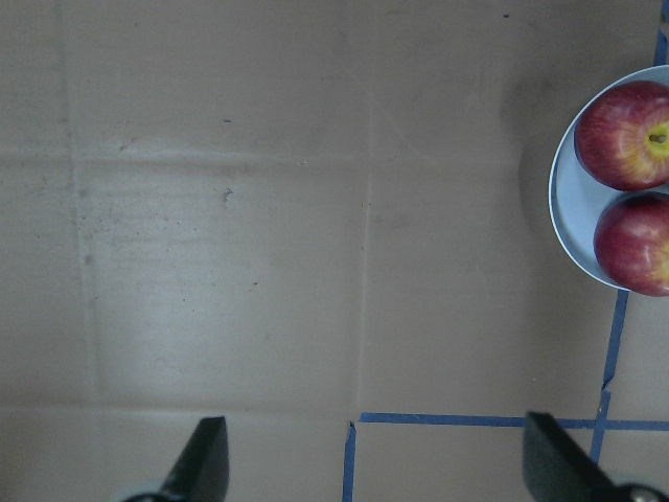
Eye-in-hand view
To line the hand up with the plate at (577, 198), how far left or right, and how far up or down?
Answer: Right 19.0 centimeters and up 7.4 centimeters
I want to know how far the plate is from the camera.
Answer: 40.9 centimeters
